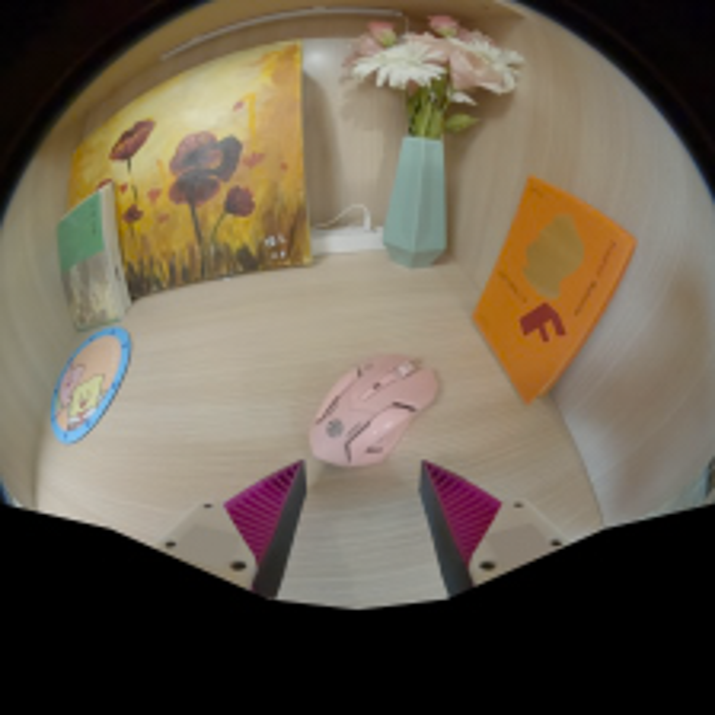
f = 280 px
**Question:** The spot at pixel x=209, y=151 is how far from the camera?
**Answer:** 261 mm

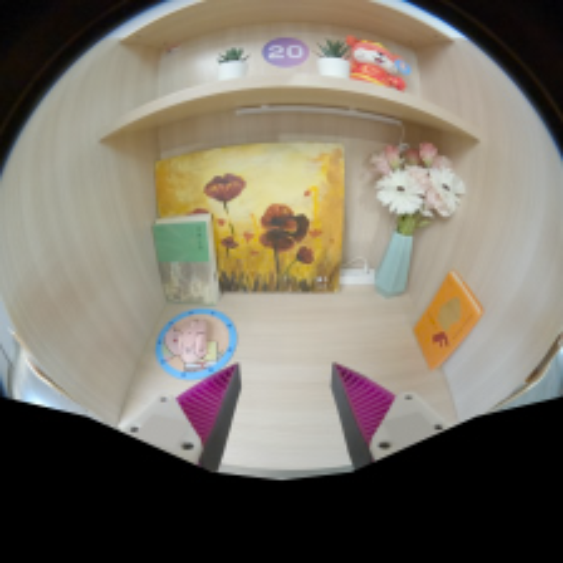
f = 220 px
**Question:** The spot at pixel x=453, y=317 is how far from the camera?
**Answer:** 338 mm

